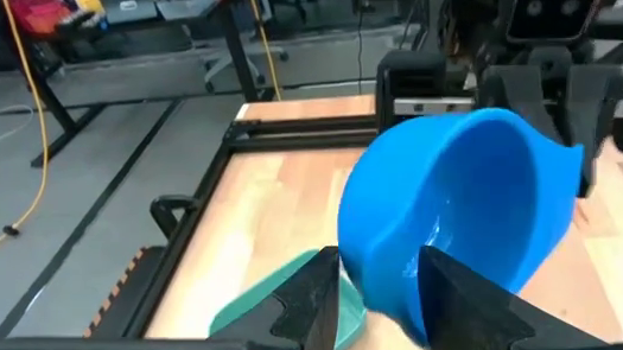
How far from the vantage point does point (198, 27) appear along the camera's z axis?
3.235 m

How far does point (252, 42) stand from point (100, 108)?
4.438 feet

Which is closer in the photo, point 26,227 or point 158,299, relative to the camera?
point 158,299

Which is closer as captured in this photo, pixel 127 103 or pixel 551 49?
pixel 551 49

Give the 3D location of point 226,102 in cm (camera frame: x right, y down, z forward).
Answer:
(-63.5, -54.1, 297.8)

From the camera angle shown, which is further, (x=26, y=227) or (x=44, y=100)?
(x=44, y=100)

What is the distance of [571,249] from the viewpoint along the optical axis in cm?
43.8

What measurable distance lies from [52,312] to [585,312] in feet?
6.404

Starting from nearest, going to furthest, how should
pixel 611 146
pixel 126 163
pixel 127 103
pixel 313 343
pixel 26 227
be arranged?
pixel 313 343
pixel 611 146
pixel 26 227
pixel 126 163
pixel 127 103

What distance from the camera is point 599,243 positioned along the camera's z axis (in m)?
0.435

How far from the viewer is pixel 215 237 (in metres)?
0.572

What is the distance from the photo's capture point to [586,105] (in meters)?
0.195

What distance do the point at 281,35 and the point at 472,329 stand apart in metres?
4.053

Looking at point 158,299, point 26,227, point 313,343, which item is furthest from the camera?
point 26,227

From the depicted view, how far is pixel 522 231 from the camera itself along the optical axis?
0.129 meters

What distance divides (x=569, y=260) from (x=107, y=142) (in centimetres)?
297.9

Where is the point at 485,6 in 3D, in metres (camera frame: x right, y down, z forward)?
(0.131, -0.126, 0.283)

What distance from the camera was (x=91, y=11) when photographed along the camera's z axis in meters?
2.094

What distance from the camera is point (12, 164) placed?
2.797 metres

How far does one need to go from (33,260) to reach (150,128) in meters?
1.187

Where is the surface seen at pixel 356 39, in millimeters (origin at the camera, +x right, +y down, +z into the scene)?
(411, -1211, 3483)

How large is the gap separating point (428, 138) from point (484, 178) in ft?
0.132

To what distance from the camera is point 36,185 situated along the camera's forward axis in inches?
99.81
